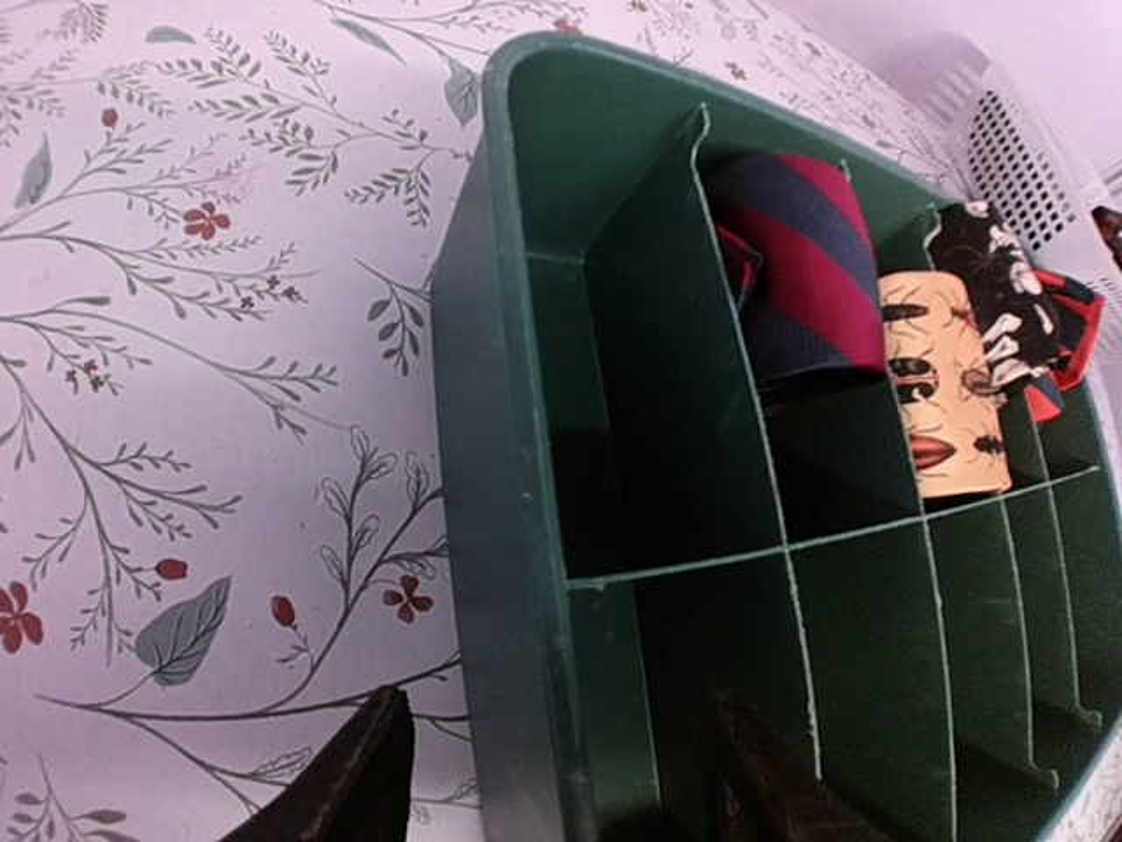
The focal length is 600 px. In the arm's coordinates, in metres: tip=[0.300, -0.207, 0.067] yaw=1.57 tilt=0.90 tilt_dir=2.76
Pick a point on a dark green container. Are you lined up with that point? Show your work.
Dark green container: pixel (660, 542)
Spot straight below the gripper: (517, 703)
Gap right in the image: about 0.049 m
Gap up in the image: about 0.039 m
Image right, in the arm's axes = (cos(yaw), sin(yaw)) = (cos(1.57), sin(1.57)) = (0.001, 1.000)
Image up, in the arm's axes = (-sin(yaw), cos(yaw)) = (-1.000, 0.001)
Move = gap right * image right + gap up * image up = 0.049 * (0.001, 1.000) + 0.039 * (-1.000, 0.001) = (-0.039, 0.049) m
New position = tip + move = (0.300, -0.207) + (-0.039, 0.049) = (0.261, -0.158) m
Length of the move = sqrt((-0.039)^2 + 0.049^2) = 0.063 m
Lined up (within 0.02 m)? 0.063 >= 0.02, so no
